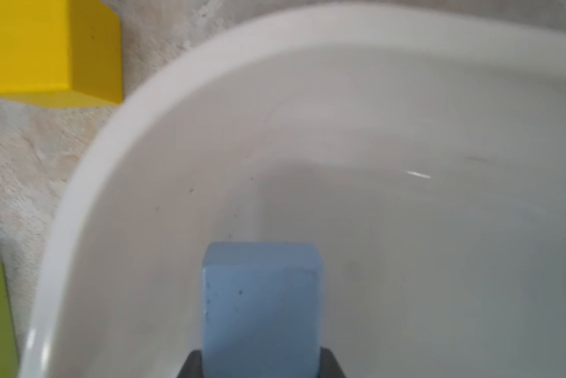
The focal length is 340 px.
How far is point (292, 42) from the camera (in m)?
0.051
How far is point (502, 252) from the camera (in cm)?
10.6
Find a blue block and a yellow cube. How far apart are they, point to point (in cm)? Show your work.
Blue block: at (260, 280), depth: about 7.6 cm
Yellow cube: at (46, 30), depth: about 9.5 cm
Offset across the image: about 8.5 cm
Depth offset = 9.5 - 7.6 = 1.9 cm
Distance = sqrt(offset across the image^2 + depth offset^2) = sqrt(8.5^2 + 1.9^2) = 8.7 cm
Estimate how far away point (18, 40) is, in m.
0.096
